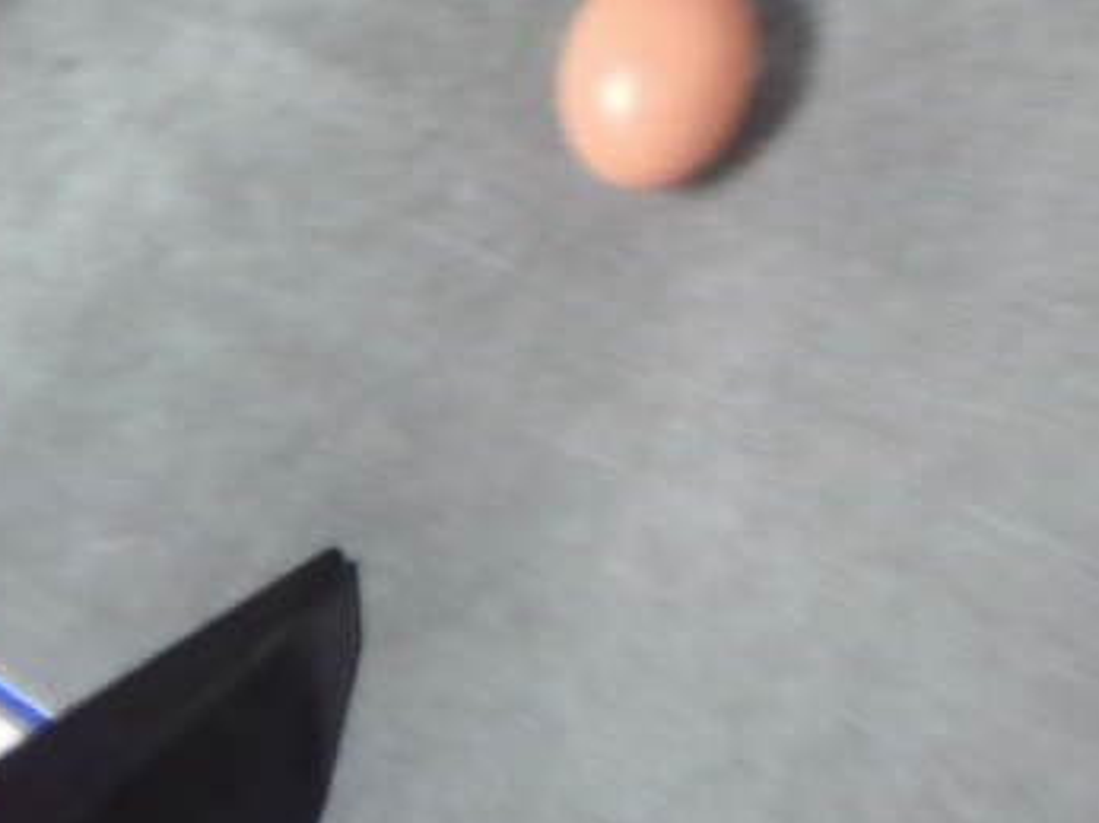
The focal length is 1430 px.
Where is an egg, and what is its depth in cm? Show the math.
Position in the image: (659, 68)
Opposite edges: (566, 42), (755, 96)
Apparent size = √((755 - 566)² + (96 - 42)²) = 197 px
Actual size ≈ 4.6 cm
Distance from the camera = focal length · actual size / apparent size = 1430 · 4.6 / 197 = 33.4 cm
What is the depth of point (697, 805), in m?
0.30
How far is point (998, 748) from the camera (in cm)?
28.5
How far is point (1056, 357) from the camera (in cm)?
30.7
